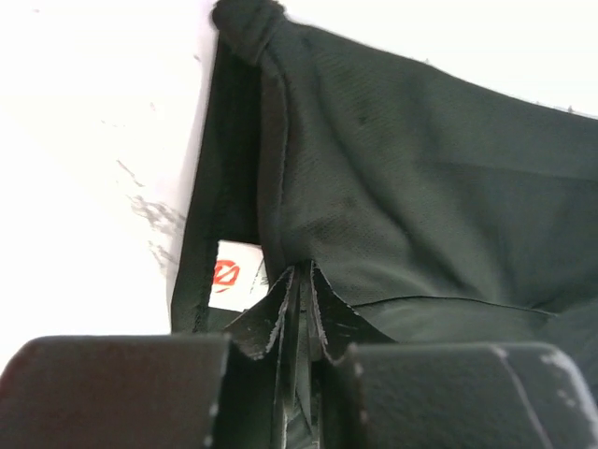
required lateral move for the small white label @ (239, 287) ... Left
